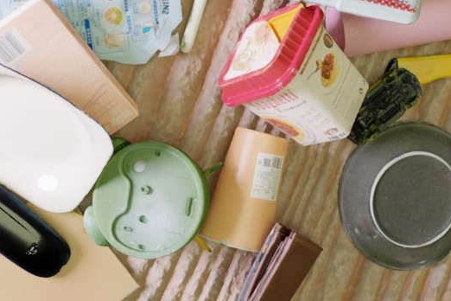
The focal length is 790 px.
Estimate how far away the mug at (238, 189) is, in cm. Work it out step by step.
Opposite edges: (267, 133), (230, 247)
True span ≈ 12.8 cm
Span in the image = √((267 − 230)² + (247 − 133)²) = 120 px
Distance from the camera = focal length × true span / span in the image = 790 × 12.8 / 120 = 84.3 cm
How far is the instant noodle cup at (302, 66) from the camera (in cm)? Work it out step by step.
Opposite edges: (239, 36), (362, 102)
True span ≈ 14.7 cm
Span in the image = √((362 − 239)² + (102 − 36)²) = 140 px
Distance from the camera = focal length × true span / span in the image = 790 × 14.7 / 140 = 83.0 cm
